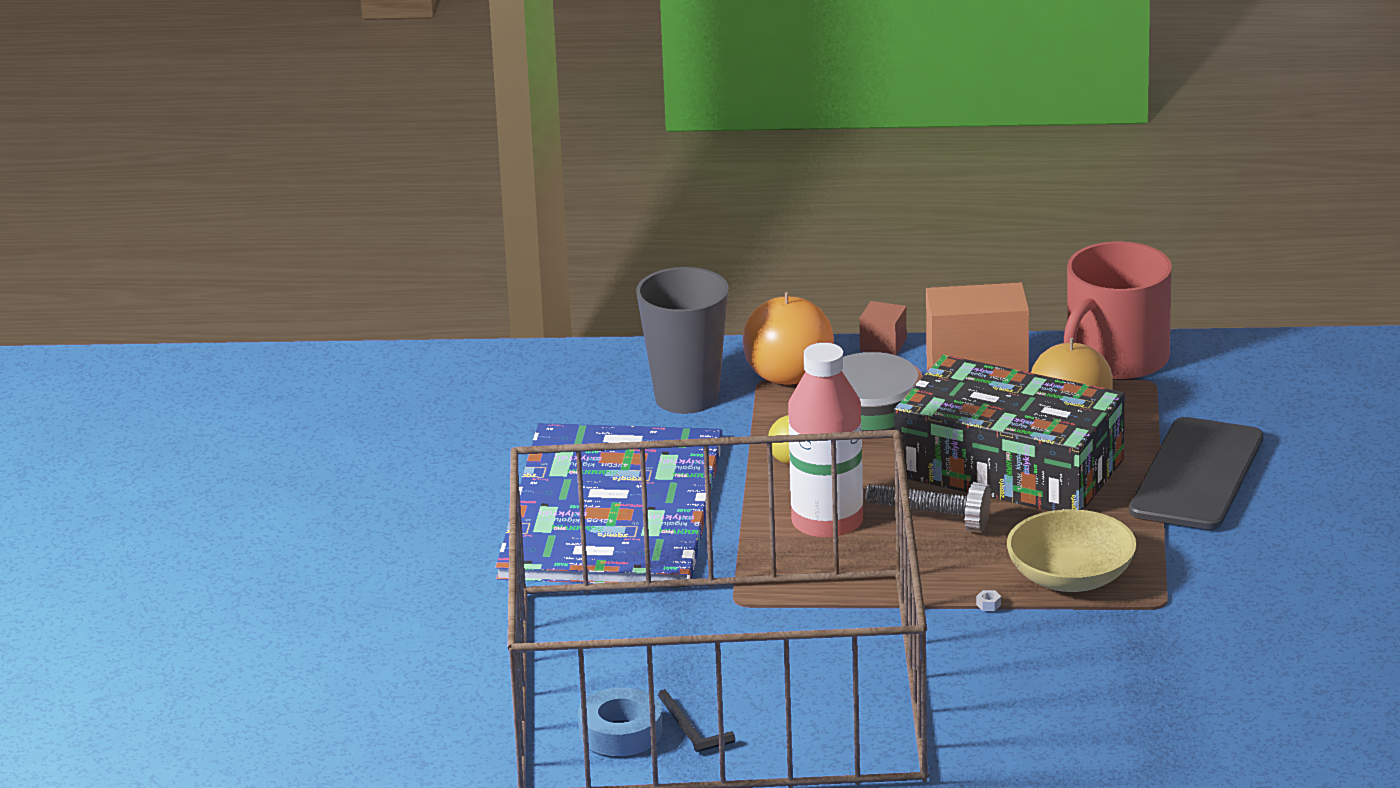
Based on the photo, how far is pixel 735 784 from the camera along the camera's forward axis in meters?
3.159

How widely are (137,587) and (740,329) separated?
1918 mm

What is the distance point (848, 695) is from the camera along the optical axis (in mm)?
3267

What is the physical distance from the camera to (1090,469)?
3469 mm

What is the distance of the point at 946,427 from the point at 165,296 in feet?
6.876

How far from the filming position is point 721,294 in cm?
361.9

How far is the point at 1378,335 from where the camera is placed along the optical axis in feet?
12.158

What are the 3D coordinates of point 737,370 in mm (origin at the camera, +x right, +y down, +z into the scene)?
(31, -20, 3693)

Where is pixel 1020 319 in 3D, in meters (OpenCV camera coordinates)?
(0.261, -0.061, 3.606)

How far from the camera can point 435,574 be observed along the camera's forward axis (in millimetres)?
3432

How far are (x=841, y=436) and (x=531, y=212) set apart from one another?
53.38 inches

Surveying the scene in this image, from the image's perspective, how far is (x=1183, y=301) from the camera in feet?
17.371

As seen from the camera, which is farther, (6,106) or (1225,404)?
(6,106)

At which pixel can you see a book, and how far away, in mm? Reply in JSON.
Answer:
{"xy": [612, 505], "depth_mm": 3490}

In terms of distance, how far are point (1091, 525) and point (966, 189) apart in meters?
2.178

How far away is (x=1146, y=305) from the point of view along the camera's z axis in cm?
362.3

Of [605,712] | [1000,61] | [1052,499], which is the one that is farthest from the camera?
[1000,61]

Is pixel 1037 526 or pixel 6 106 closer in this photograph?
pixel 1037 526
